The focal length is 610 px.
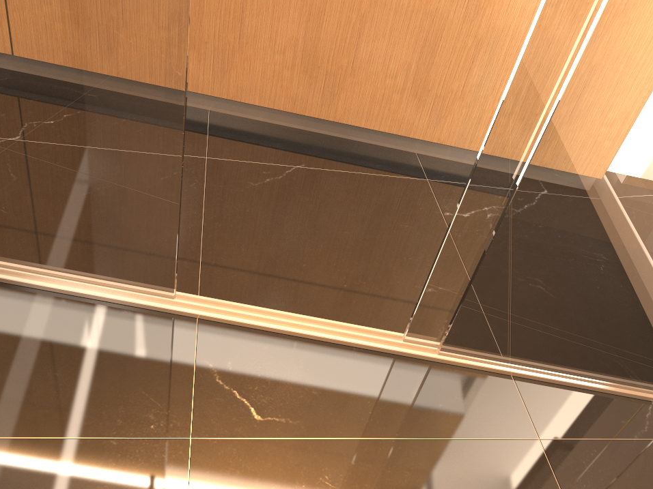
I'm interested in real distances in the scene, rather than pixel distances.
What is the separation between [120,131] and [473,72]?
1.66m

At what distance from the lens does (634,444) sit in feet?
6.04

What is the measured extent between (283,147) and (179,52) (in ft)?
4.50

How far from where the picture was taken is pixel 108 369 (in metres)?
1.68

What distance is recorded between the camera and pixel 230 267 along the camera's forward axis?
6.84 ft

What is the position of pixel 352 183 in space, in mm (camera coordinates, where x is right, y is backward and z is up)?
(114, -2638, 268)

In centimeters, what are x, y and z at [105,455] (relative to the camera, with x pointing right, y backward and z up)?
(-54, -149, -52)

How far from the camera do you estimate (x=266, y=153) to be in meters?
2.68

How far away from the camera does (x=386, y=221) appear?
8.09 ft

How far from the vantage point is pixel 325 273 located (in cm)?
216

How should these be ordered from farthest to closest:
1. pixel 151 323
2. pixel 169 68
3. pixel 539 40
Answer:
1. pixel 151 323
2. pixel 169 68
3. pixel 539 40

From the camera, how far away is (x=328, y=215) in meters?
2.42

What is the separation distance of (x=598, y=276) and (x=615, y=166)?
0.36 meters

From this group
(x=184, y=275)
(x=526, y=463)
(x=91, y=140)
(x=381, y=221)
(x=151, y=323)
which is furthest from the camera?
(x=381, y=221)

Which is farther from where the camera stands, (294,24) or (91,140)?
(294,24)

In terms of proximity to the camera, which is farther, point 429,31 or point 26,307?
point 429,31

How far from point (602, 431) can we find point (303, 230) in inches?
47.6

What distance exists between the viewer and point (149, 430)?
1.56 m

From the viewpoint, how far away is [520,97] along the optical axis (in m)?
1.40

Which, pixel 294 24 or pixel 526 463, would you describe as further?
pixel 294 24

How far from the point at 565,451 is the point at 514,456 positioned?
17 cm

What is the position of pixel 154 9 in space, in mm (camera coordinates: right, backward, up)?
(-379, -1330, 520)

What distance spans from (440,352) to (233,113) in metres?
1.58
